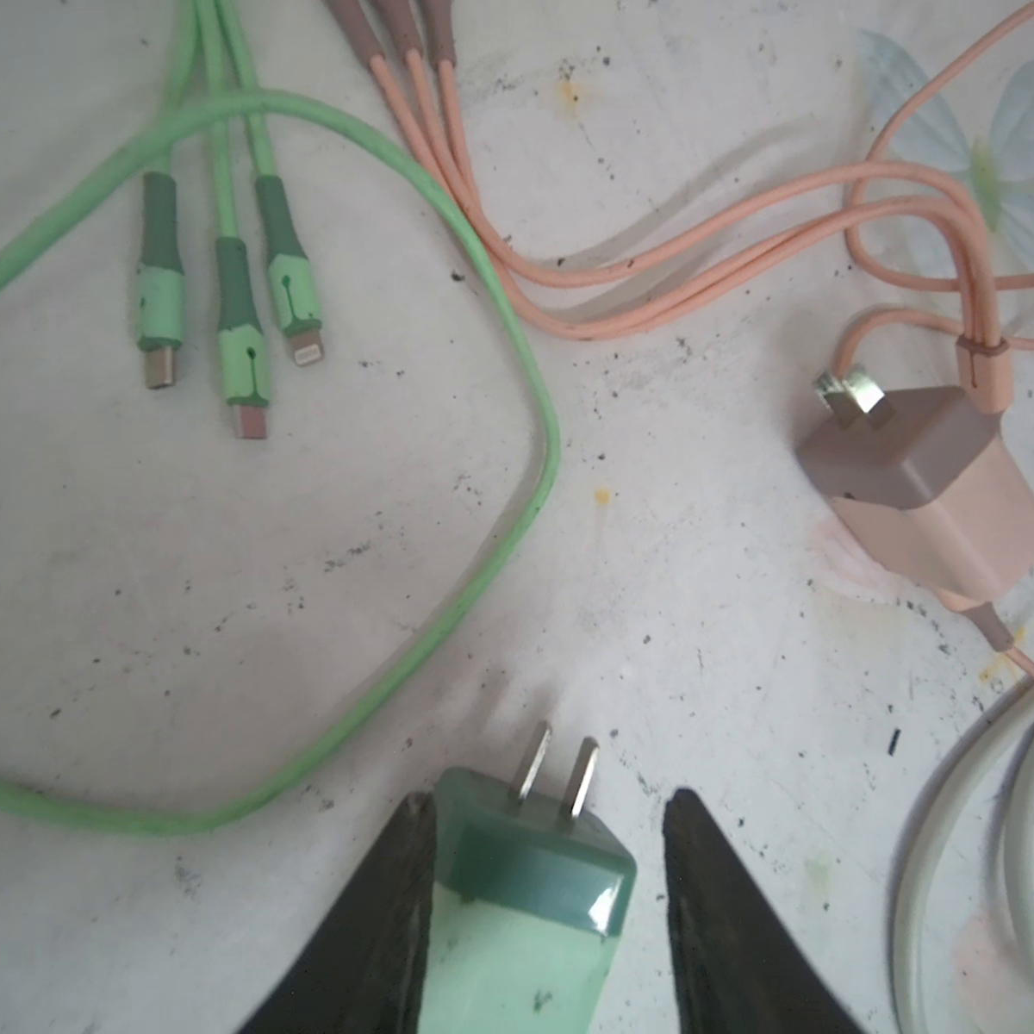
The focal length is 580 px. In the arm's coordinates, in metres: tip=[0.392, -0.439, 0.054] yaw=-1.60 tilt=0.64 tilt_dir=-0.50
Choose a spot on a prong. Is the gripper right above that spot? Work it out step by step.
Prong: pixel (541, 730)
Where the gripper would land: (498, 750)
Error right in the picture ≈ 0.011 m
Error up in the picture ≈ 0.003 m
Picture right, in the arm's axes = (cos(yaw), sin(yaw)) = (cos(-1.60), sin(-1.60)) = (-0.029, -1.000)
Picture up, in the arm's axes = (-sin(yaw), cos(yaw)) = (1.000, -0.029)
Move = error right × picture right + error up × picture up = 0.011 × (-0.029, -1.000) + 0.003 × (1.000, -0.029) = (0.003, -0.011) m
New position = tip + move = (0.392, -0.439) + (0.003, -0.011) = (0.395, -0.450) m
Distance to move = √(0.003² + (-0.011)²) = 0.011 m
Lined up (within 0.02 m)? 0.011 < 0.02, so yes
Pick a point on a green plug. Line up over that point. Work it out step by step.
Green plug: pixel (294, 295)
Where the gripper would land: (498, 750)
Error right in the picture ≈ -0.046 m
Error up in the picture ≈ 0.094 m
Picture right, in the arm's axes = (cos(yaw), sin(yaw)) = (cos(-1.60), sin(-1.60)) = (-0.029, -1.000)
Picture up, in the arm's axes = (-sin(yaw), cos(yaw)) = (1.000, -0.029)
Move = error right × picture right + error up × picture up = -0.046 × (-0.029, -1.000) + 0.094 × (1.000, -0.029) = (0.095, 0.043) m
New position = tip + move = (0.392, -0.439) + (0.095, 0.043) = (0.487, -0.396) m
Distance to move = √(0.095² + 0.043²) = 0.104 m
Already lined up (within 0.02 m)? 0.104 ≥ 0.02, so no
